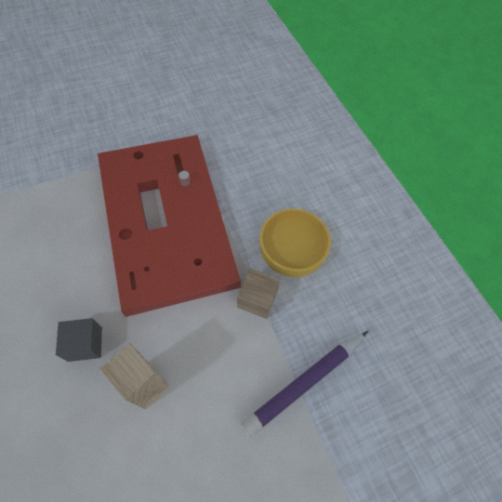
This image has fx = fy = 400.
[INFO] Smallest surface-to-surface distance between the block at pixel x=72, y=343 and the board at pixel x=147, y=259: 23 millimetres
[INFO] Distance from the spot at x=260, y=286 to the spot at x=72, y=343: 172 millimetres
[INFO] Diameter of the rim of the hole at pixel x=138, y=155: 12 millimetres
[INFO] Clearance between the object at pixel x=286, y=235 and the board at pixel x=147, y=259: 30 millimetres
